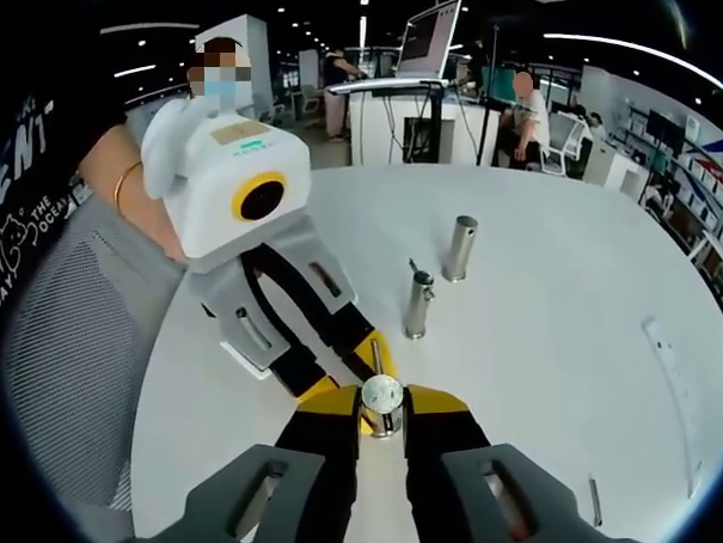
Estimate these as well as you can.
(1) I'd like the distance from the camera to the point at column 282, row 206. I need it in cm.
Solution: 11.7 centimeters
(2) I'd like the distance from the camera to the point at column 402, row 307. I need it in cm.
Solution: 21.9 centimeters
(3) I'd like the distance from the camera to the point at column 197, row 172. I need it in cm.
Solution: 7.3 centimeters
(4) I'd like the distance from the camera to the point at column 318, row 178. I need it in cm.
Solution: 43.3 centimeters
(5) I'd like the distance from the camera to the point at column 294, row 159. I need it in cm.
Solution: 9.7 centimeters
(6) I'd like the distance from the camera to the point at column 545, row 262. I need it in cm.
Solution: 25.2 centimeters
